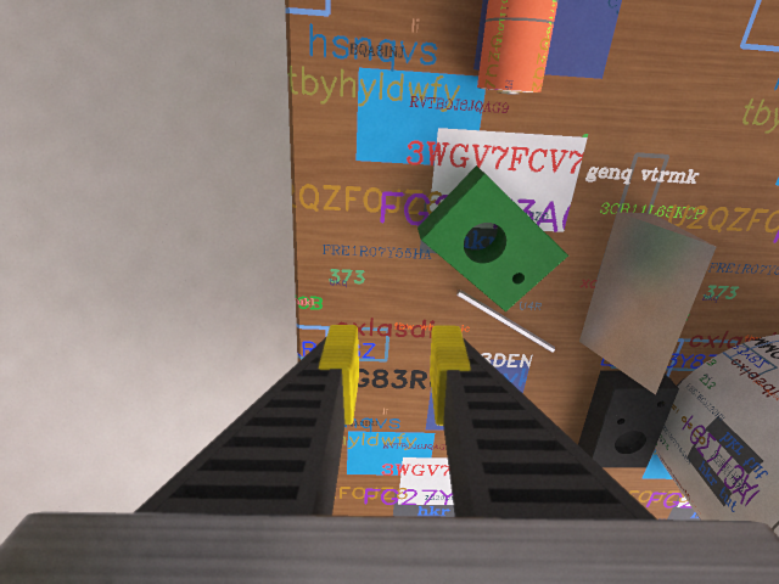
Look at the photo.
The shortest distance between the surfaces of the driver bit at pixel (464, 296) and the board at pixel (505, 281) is 7 mm.
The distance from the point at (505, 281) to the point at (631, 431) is 143 mm.
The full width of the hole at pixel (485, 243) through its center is 21 mm.
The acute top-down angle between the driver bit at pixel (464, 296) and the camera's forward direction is 52°.
